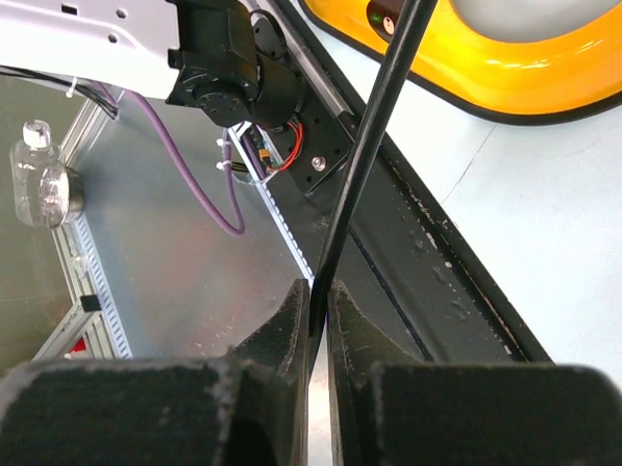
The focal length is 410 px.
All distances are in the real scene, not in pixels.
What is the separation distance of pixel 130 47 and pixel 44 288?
2.268ft

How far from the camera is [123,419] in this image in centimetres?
3.2

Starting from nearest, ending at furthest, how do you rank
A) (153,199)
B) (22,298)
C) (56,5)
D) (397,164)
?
(56,5)
(397,164)
(153,199)
(22,298)

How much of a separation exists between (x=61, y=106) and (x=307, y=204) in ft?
1.905

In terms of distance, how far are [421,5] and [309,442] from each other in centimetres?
8.9

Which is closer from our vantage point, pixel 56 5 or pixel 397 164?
pixel 56 5

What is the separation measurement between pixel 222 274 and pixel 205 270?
0.032 metres

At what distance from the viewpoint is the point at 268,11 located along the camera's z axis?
42.8 cm

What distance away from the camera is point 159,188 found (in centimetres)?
57.8

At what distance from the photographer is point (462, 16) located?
1.064 feet

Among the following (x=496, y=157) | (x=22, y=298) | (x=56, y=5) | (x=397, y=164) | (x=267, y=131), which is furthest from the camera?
(x=22, y=298)

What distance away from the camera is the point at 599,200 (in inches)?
10.47

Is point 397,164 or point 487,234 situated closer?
point 487,234

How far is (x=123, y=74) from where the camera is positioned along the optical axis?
28.5cm

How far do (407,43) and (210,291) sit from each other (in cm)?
45.3

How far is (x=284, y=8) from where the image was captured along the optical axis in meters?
0.449

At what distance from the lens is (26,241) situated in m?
0.748

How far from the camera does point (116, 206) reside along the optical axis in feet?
2.126

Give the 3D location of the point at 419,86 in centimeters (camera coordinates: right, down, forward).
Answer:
(9.3, -12.5, 34.8)

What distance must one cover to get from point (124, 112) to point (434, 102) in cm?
50.6

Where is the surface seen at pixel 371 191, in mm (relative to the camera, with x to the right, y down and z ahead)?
(55, -37, 370)

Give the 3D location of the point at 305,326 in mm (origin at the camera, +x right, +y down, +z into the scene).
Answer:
(-1, 22, 97)

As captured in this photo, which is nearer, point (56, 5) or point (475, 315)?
point (56, 5)
